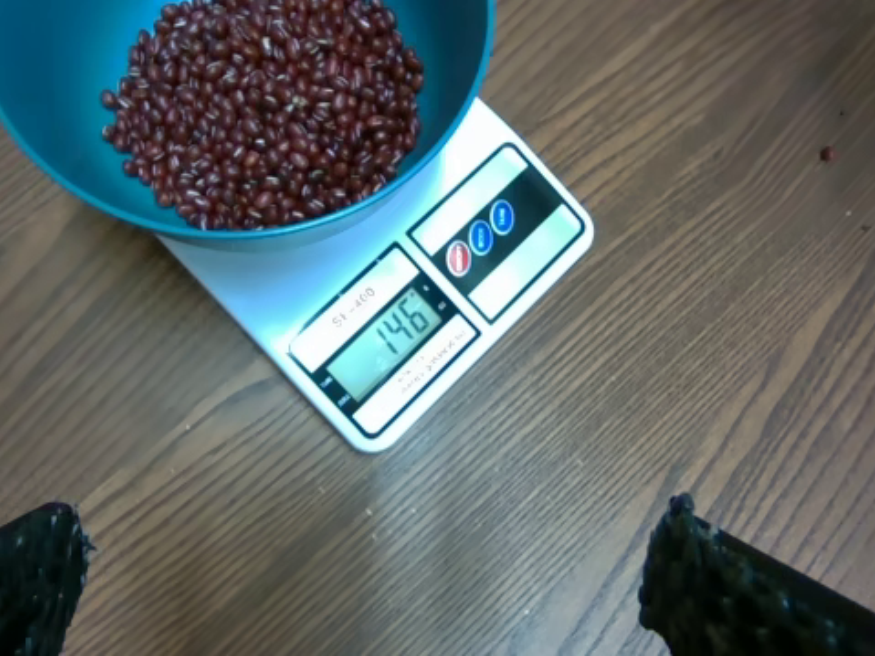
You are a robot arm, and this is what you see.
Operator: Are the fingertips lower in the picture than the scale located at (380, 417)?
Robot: Yes.
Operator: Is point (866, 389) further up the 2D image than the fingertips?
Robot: Yes.
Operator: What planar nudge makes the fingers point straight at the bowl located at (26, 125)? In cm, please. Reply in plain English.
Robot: Just 11.0 cm left and 4.8 cm up.
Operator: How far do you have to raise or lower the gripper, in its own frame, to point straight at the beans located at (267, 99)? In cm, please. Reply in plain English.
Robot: It's 5.1 cm up.
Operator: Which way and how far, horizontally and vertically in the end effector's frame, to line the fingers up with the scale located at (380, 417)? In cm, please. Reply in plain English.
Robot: Move 0.3 cm right and 7.3 cm down.
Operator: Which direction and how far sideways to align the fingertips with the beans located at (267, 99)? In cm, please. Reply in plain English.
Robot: 4.2 cm left or so.
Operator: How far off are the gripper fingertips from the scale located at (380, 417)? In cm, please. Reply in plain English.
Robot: approx 15.8 cm
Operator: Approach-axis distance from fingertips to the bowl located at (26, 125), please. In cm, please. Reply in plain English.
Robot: Still 12.4 cm.
